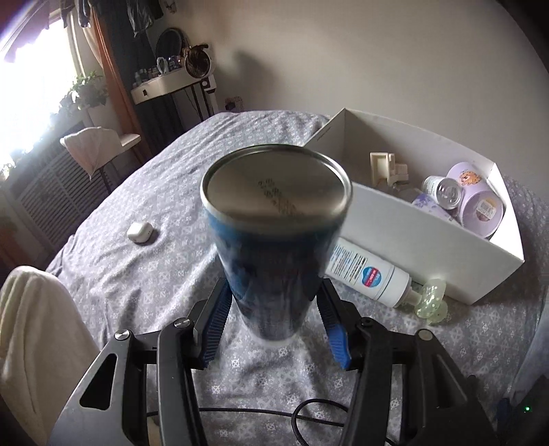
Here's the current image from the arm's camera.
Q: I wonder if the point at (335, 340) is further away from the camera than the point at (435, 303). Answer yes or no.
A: no
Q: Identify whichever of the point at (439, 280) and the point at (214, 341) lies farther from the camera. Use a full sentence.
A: Of the point at (439, 280) and the point at (214, 341), the camera is farther from the point at (439, 280).
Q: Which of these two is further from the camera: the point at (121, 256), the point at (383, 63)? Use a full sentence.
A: Depth comparison of the point at (121, 256) and the point at (383, 63): the farther is the point at (383, 63).
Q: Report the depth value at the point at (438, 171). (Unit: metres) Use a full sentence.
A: Seen from the camera, the point at (438, 171) lies at a depth of 0.265 m.
